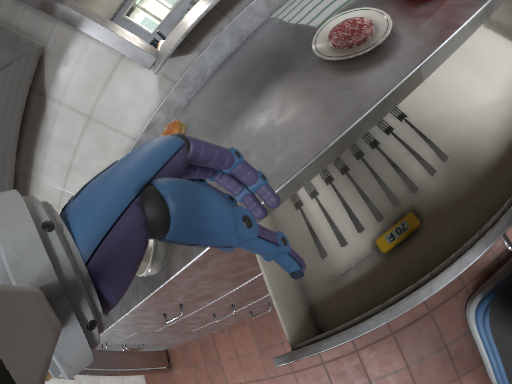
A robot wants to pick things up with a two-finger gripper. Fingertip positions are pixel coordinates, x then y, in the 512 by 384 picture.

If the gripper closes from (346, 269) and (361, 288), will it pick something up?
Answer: No

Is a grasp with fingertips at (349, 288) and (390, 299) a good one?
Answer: No

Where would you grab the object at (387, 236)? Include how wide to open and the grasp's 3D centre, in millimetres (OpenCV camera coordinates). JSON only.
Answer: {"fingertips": [[378, 226], [399, 257]], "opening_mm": 73, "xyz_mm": [244, 91, 366]}

